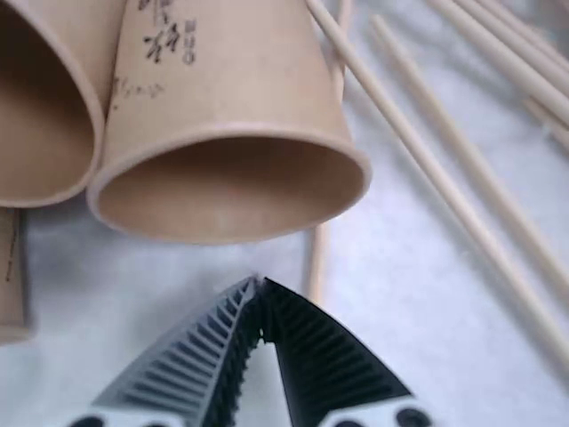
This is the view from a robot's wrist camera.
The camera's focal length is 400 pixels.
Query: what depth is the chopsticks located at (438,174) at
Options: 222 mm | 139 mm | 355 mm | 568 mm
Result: 139 mm
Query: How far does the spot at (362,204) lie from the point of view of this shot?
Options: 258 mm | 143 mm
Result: 143 mm
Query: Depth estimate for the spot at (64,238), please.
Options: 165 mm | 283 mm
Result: 165 mm
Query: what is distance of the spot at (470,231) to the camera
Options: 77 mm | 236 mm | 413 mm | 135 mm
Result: 135 mm
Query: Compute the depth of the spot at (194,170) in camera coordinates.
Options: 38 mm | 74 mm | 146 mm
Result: 146 mm
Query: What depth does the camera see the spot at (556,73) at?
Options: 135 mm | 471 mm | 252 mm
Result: 135 mm
